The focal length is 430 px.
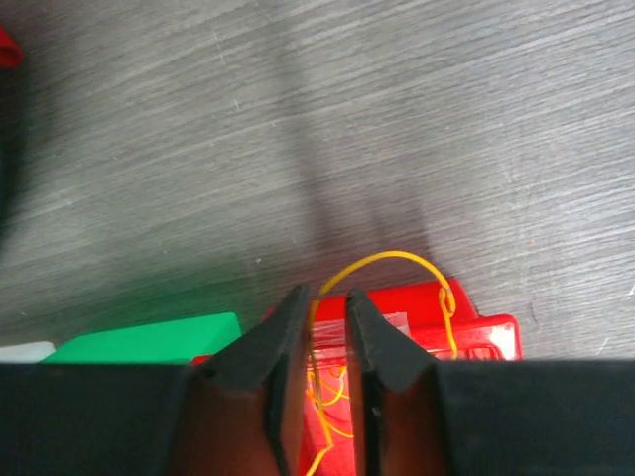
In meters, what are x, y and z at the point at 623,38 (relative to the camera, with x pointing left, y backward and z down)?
(-0.133, -0.181, -0.087)

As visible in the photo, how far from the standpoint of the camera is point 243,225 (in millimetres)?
229

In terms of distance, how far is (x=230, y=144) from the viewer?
22.0 centimetres

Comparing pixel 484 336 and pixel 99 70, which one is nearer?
pixel 484 336

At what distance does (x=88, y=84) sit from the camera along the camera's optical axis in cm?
22.5

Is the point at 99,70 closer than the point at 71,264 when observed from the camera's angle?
Yes

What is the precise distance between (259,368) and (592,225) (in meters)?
0.191

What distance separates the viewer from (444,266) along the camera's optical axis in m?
0.216

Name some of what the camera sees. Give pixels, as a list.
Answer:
- yellow cable [395, 256]

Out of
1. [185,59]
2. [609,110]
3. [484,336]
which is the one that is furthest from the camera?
[185,59]

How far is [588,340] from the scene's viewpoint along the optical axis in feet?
0.698

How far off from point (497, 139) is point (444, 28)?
5.6cm

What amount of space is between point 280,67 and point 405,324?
0.136m

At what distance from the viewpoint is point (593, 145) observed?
0.631 feet

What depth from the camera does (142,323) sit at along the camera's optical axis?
0.252 metres

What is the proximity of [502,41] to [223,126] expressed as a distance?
13.7 centimetres

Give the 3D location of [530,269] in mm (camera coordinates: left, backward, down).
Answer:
(-106, -210, 16)

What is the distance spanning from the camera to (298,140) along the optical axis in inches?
8.42
